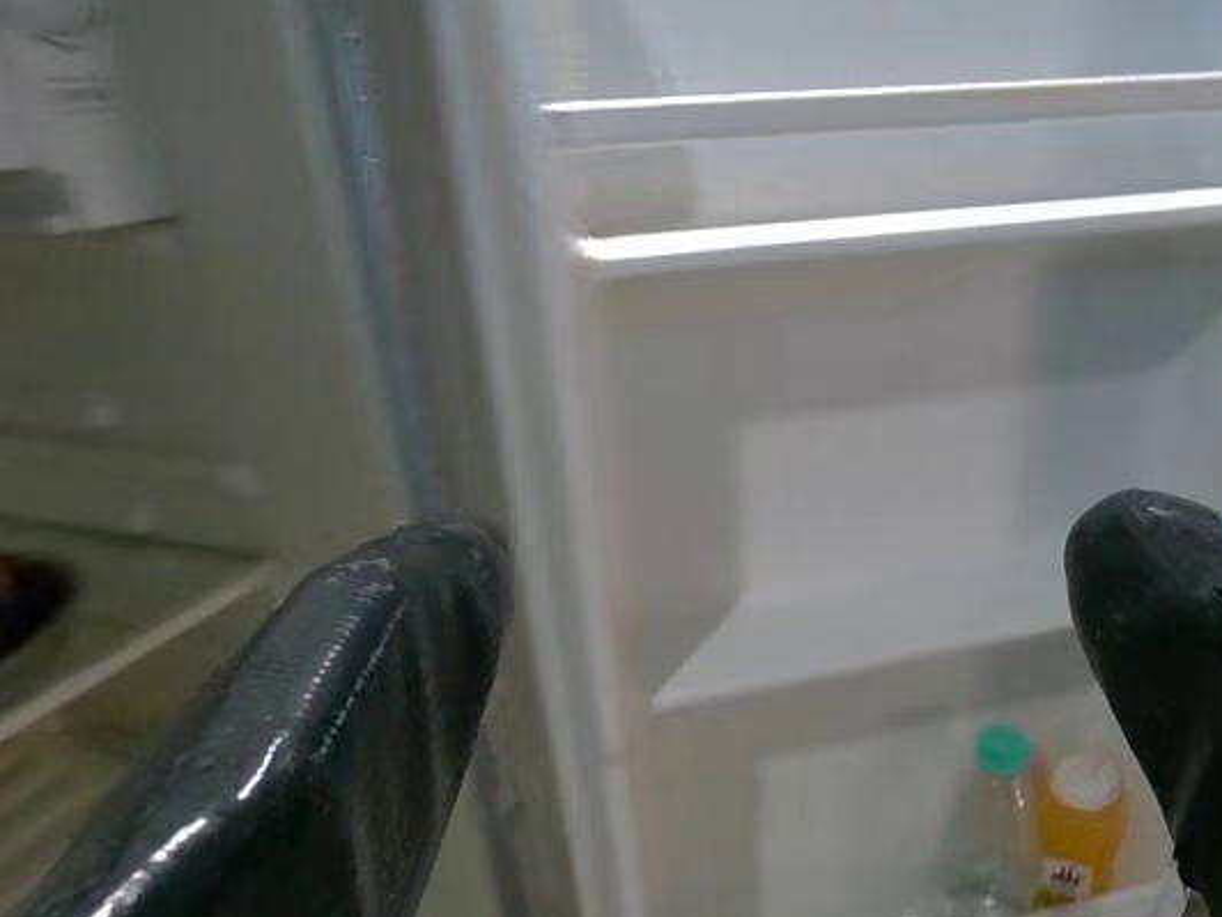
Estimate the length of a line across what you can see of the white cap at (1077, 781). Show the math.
True span ≈ 4.3 cm
Edges: (1050, 781), (1122, 781)
Span in pixels = 1122 - 1050 = 72 px
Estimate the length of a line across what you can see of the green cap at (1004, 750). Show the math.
True span ≈ 3.3 cm
Edges: (977, 750), (1034, 750)
Span in pixels = 1034 - 977 = 57 px
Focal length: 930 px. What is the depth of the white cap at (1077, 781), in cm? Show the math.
Distance from the camera = focal length * true span / span in pixels = 930 * 4.3 / 72 = 55.5 cm
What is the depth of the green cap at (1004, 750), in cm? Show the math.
Distance from the camera = focal length * true span / span in pixels = 930 * 3.3 / 57 = 53.8 cm
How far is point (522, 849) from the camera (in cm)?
53.1
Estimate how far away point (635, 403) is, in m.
0.413
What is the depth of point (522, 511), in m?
0.412
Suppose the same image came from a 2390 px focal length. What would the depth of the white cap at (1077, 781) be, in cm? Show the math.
Distance from the camera = focal length * true span / span in pixels = 2390 * 4.3 / 72 = 142.7 cm
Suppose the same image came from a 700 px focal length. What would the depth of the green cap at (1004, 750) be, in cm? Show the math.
Distance from the camera = focal length * true span / span in pixels = 700 * 3.3 / 57 = 40.5 cm
